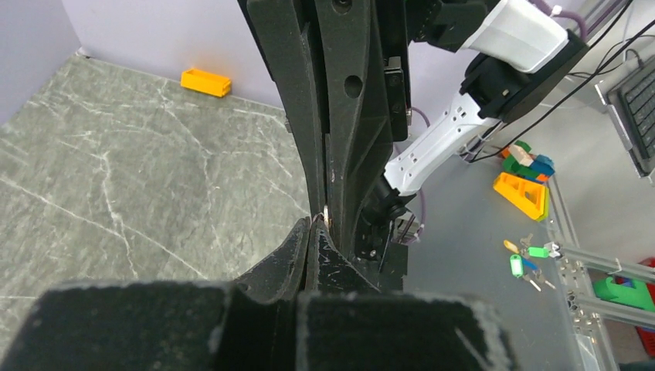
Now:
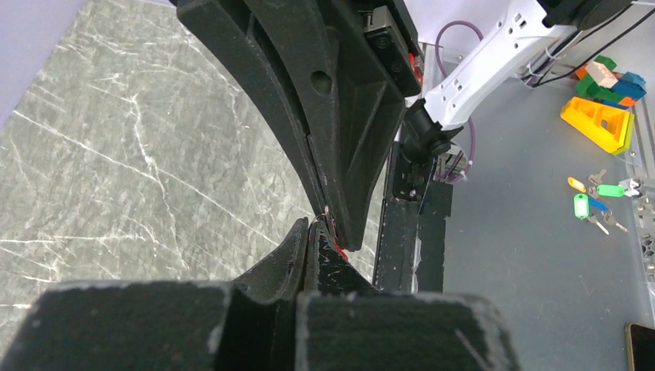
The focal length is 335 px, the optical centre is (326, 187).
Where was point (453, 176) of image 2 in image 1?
[407, 239]
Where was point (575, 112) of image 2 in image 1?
[504, 185]
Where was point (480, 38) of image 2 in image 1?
[428, 123]
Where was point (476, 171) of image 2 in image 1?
[427, 235]
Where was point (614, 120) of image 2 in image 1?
[534, 192]
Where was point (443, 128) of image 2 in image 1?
[401, 194]
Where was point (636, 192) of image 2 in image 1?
[558, 253]
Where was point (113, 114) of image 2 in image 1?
[80, 170]
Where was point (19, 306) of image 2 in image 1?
out of view
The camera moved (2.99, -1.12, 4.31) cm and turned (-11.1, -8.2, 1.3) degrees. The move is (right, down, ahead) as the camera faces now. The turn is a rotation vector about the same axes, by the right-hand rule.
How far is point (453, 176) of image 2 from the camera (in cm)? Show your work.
In image 1: (407, 239)
Lens distortion: small
Without the rotation = (407, 239) rotated by (11.1, 8.2, -1.3) degrees = (459, 172)
Shift in x = 459 - 453 = 6 px, too small to triangulate
Estimated depth ≈ 64.4 cm
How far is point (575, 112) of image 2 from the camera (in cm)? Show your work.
In image 1: (504, 185)
Lens distortion: small
Without the rotation = (504, 185) rotated by (11.1, 8.2, -1.3) degrees = (575, 111)
Shift in y = 111 - 112 = -1 px, too small to triangulate
Estimated depth ≈ 71.2 cm
